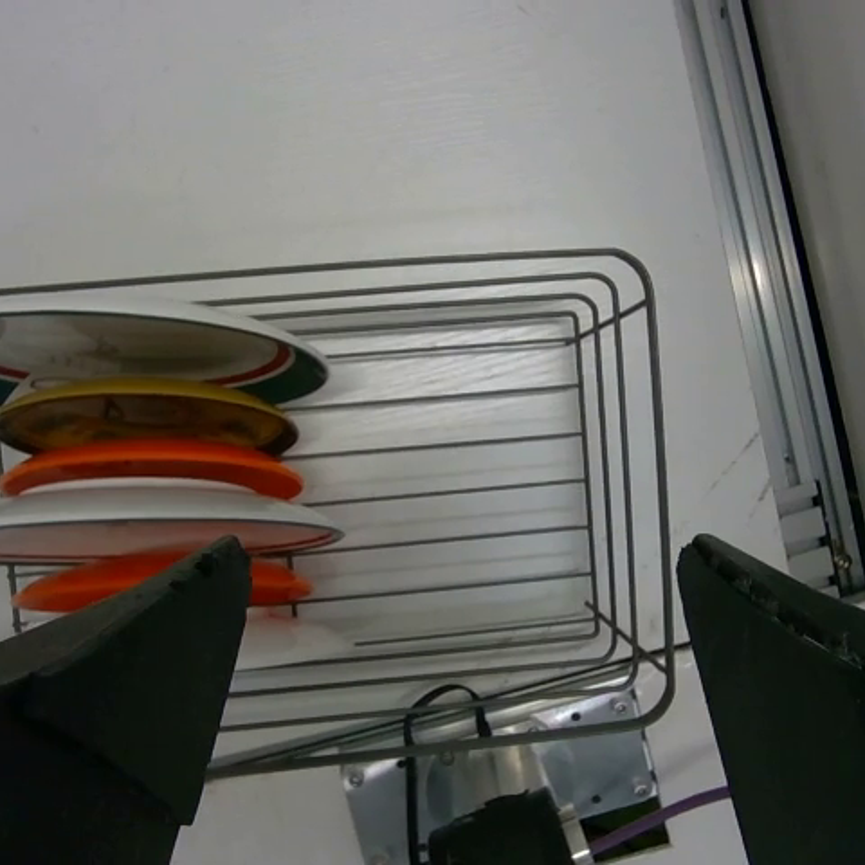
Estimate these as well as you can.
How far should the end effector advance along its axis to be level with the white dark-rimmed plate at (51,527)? ~7.2 centimeters
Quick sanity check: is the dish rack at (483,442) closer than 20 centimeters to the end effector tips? No
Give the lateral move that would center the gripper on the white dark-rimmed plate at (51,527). Left: 15.6 centimeters
